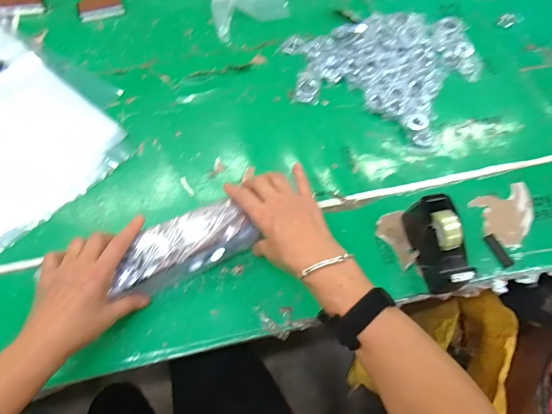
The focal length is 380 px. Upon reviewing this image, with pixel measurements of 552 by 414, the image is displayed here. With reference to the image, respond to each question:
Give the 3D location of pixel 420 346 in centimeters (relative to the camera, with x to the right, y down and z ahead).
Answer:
(12.4, 12.0, 32.3)

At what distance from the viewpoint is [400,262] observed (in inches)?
19.57

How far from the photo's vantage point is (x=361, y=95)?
62.0cm

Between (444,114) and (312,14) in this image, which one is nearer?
(444,114)

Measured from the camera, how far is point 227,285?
483 mm

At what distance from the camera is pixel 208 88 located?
0.619 m

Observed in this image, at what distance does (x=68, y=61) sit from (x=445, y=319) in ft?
2.570

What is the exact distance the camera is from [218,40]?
2.175 ft

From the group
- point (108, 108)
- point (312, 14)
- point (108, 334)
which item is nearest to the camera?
point (108, 334)

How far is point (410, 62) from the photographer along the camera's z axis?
2.064 feet

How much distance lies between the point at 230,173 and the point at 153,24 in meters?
0.358

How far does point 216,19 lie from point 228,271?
0.465 metres

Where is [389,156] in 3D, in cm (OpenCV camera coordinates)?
(16.9, -7.5, 55.9)

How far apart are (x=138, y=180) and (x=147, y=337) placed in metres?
0.224

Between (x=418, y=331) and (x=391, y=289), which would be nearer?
(x=418, y=331)

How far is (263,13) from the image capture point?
0.695 m

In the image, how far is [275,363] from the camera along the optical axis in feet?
3.332

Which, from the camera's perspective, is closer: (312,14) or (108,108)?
(108,108)

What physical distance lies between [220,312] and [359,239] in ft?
0.685

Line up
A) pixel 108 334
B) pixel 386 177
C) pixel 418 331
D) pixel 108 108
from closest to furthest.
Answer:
1. pixel 418 331
2. pixel 108 334
3. pixel 386 177
4. pixel 108 108

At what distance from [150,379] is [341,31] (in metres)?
0.968

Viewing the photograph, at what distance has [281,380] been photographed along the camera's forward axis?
100.4 centimetres

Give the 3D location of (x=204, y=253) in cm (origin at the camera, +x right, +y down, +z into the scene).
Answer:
(-8.9, 5.7, 46.3)
